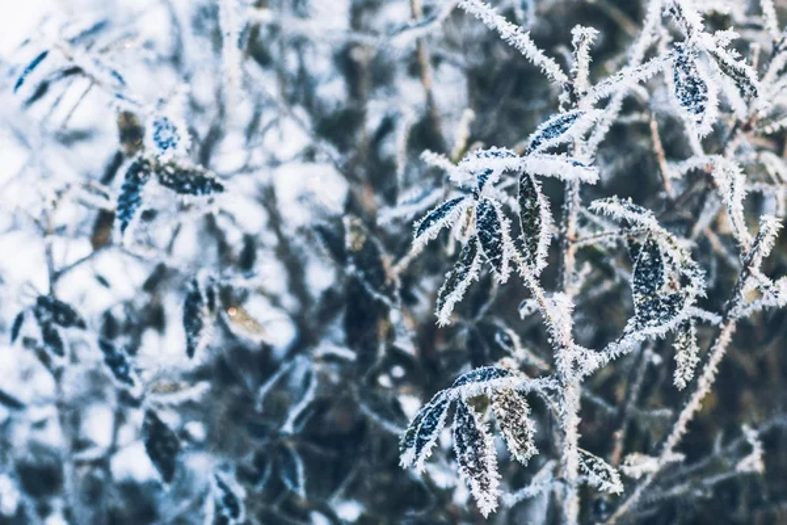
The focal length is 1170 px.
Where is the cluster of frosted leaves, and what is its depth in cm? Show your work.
Pixel: (495, 215)
Edge pixels: (437, 315), (579, 113)
Span in the image = sqrt((579 - 437)^2 + (315 - 113)^2) = 247 px
True span ≈ 8.0 cm
Distance = focal length * true span / span in the image = 1170 * 8.0 / 247 = 37.9 cm
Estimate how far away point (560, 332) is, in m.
0.393
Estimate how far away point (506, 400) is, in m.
0.398
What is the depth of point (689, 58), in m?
0.384
